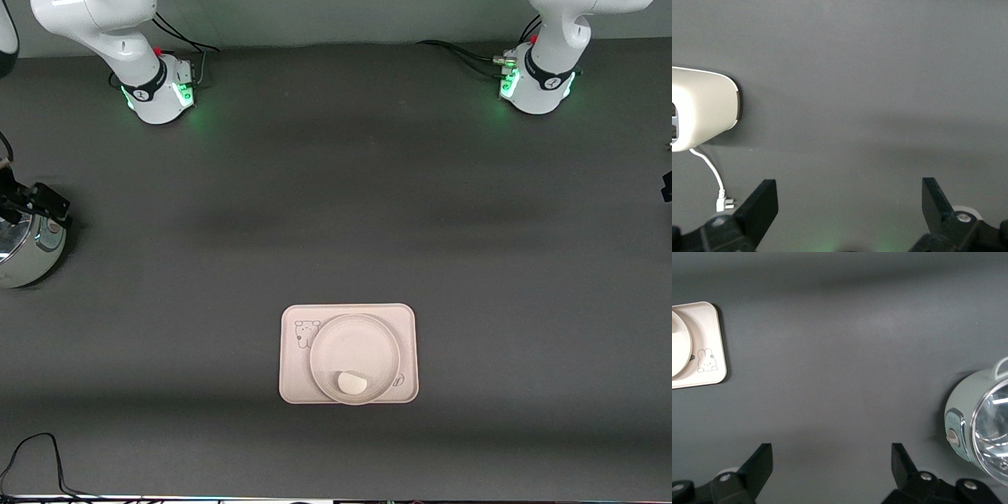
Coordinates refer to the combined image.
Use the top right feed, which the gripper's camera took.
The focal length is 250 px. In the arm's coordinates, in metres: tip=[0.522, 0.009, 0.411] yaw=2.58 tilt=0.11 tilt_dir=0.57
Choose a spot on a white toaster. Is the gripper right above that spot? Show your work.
White toaster: at (697, 109)
Spot straight below the gripper: (869, 94)
Gap right in the image ≈ -0.305 m
Gap up in the image ≈ -0.001 m
Image right, in the arm's axes = (cos(yaw), sin(yaw)) = (cos(2.58), sin(2.58)) = (-0.846, 0.533)
Image up, in the arm's axes = (-sin(yaw), cos(yaw)) = (-0.533, -0.846)
Move = gap right × image right + gap up × image up = -0.305 × (-0.846, 0.533) + (-0.001) × (-0.533, -0.846) = (0.259, -0.162) m
Target = tip + move = (0.522, 0.009) + (0.259, -0.162) = (0.781, -0.153) m
Distance to move = √(0.259² + (-0.162)²) = 0.305 m
Lined up (within 0.02 m)? 0.305 ≥ 0.02, so no
